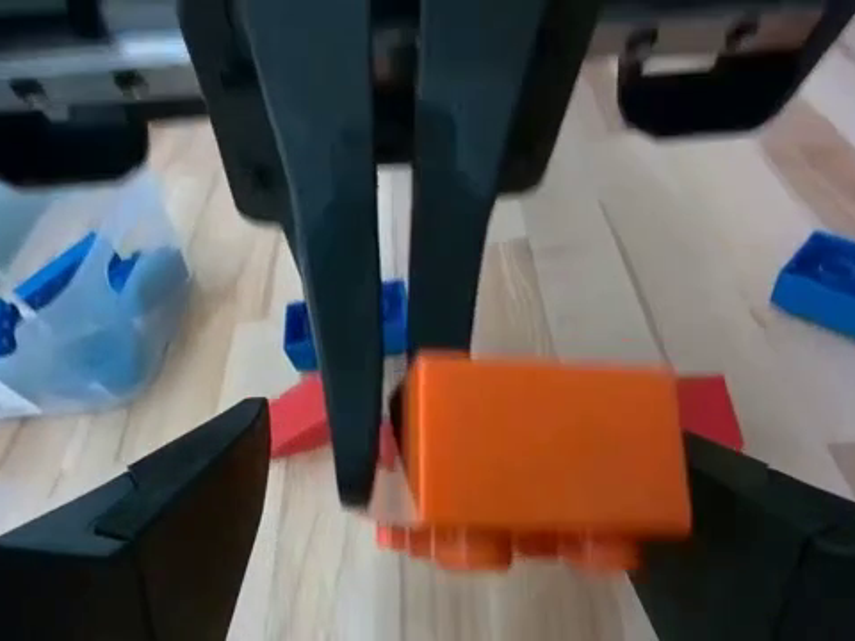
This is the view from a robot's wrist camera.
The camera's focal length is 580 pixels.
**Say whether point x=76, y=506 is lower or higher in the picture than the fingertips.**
In the picture, point x=76, y=506 appears lower than the fingertips.

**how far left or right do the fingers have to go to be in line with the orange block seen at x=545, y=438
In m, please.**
Estimate: 0.01 metres to the right.

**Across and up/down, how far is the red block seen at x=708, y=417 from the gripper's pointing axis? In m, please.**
You'd move 0.11 metres to the right and 0.04 metres down.

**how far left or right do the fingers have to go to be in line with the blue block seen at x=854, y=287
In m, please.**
Estimate: 0.18 metres to the right.

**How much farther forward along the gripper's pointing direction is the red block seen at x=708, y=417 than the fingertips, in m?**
Approximately 0.08 metres.

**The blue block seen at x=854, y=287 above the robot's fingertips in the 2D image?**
Yes.

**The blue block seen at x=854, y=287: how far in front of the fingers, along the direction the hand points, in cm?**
Something like 13 centimetres.

